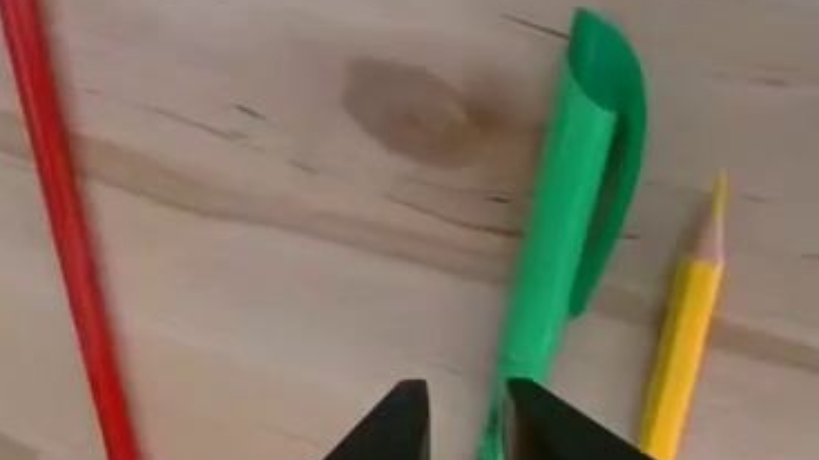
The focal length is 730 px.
* **the green pen seen at x=536, y=262 vert. offset from the gripper axis, wrist cam:** up by 14 millimetres
* **distance from fingertips to the yellow pencil seen at x=681, y=353:** 49 millimetres
* **hand lateral shift for the green pen seen at x=536, y=262:** right by 13 millimetres
* **fingers to the green pen seen at x=536, y=262 forward along the approach axis:** 29 millimetres
